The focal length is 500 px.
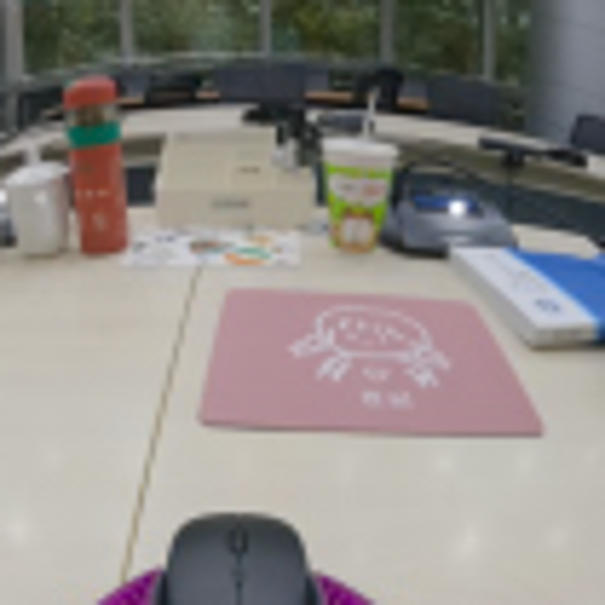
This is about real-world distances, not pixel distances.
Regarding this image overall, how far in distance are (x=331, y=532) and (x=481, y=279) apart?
381 mm

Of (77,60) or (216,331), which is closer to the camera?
(216,331)

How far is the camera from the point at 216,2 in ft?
14.22

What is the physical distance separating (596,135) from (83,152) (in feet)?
12.28

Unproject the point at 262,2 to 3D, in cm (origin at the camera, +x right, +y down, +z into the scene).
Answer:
(-28.7, -306.1, 441.1)

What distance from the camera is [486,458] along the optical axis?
1.041 feet

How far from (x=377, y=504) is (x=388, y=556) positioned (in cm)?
3.8

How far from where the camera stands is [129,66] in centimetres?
441.1

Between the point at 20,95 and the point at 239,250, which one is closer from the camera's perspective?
the point at 239,250

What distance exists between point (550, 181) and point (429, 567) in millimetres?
1934

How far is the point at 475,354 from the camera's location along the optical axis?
43.5 centimetres

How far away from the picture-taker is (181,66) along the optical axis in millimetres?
4533

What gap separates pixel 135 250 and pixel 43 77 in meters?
4.82

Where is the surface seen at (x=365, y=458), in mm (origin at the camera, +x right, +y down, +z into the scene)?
(42, 98, 312)

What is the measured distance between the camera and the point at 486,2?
4493mm

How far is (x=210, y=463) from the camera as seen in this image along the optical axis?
29.8 centimetres

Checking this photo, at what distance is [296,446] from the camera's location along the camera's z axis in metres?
0.32

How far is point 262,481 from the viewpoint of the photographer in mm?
288

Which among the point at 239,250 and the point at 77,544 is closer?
the point at 77,544

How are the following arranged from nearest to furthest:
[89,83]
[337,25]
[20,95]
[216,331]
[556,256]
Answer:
[216,331] < [89,83] < [556,256] < [20,95] < [337,25]

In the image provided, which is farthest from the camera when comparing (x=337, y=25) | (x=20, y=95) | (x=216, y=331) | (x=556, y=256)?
(x=337, y=25)

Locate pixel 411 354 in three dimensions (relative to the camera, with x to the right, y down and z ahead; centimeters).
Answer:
(9.4, 4.2, 42.5)

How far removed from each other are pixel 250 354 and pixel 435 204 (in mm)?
408
